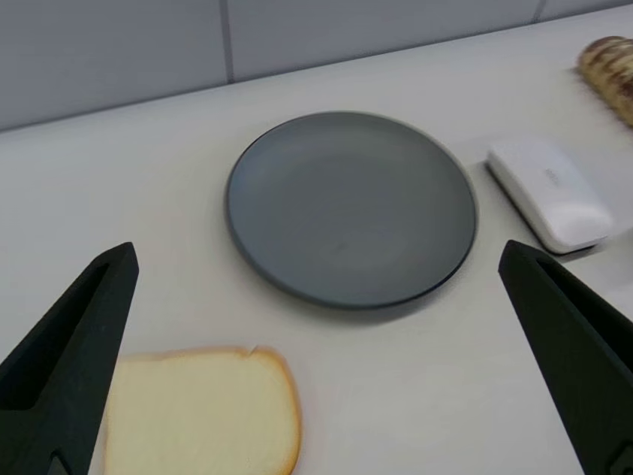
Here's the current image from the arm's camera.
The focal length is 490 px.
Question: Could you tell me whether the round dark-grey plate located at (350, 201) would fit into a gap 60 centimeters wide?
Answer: Yes.

